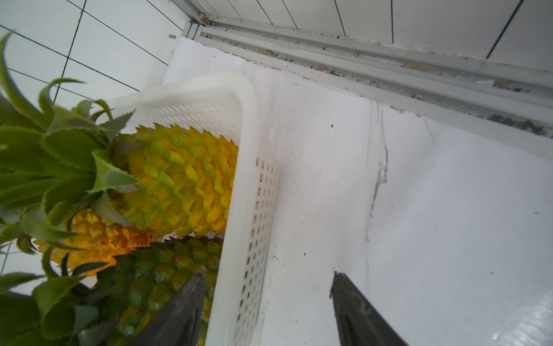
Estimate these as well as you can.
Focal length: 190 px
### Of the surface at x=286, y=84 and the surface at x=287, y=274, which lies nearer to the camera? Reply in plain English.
It's the surface at x=287, y=274.

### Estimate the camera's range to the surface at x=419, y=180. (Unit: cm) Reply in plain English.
Maybe 14.9 cm.

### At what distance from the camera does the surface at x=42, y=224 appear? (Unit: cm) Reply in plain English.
It's 10.6 cm away.

